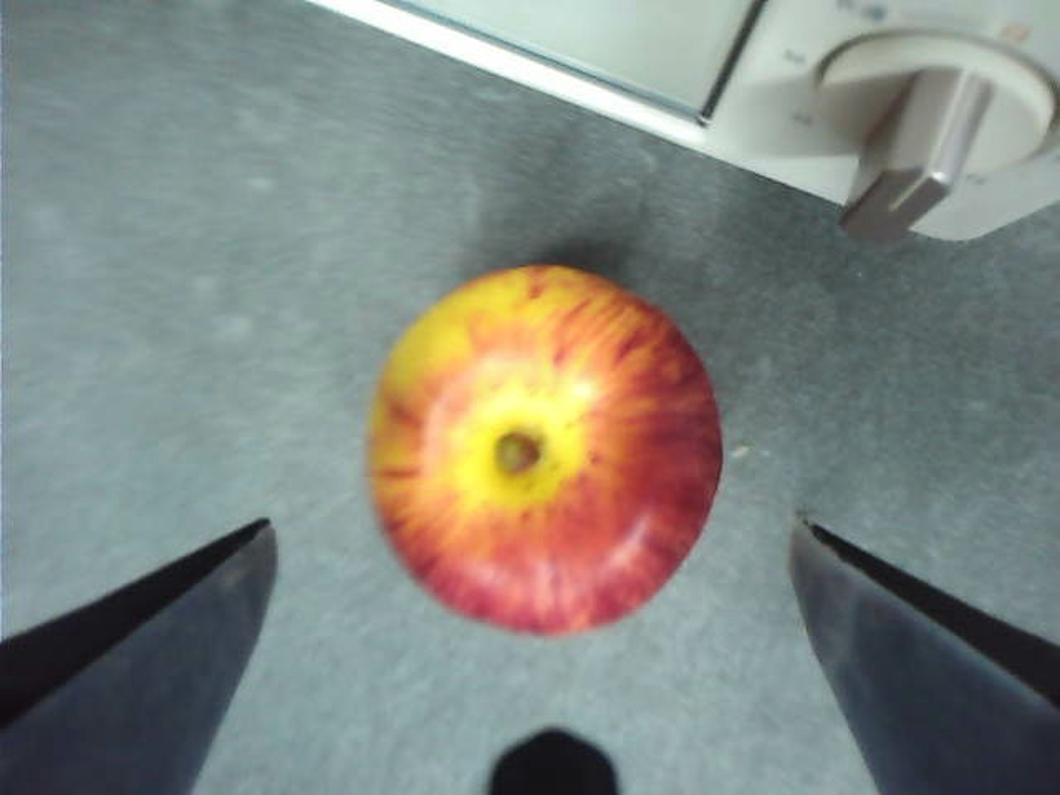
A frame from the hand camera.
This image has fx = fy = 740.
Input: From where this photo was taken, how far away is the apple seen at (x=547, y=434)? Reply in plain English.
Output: The camera sees the apple seen at (x=547, y=434) at a depth of 0.134 m.
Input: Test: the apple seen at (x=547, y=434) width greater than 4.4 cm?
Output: Yes
